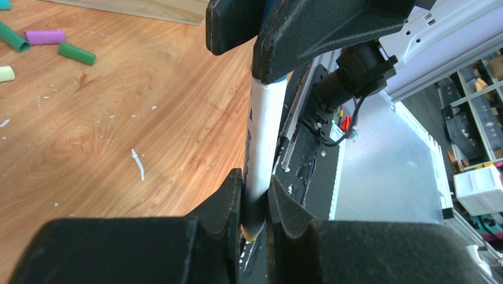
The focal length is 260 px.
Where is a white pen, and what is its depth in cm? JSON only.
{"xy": [264, 131], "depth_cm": 9.7}
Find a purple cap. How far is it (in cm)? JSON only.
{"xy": [44, 36], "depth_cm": 24.1}
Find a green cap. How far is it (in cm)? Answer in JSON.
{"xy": [76, 53], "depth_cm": 25.5}
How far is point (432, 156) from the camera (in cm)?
79.4
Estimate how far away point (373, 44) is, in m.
0.397
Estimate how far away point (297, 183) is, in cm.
38.1
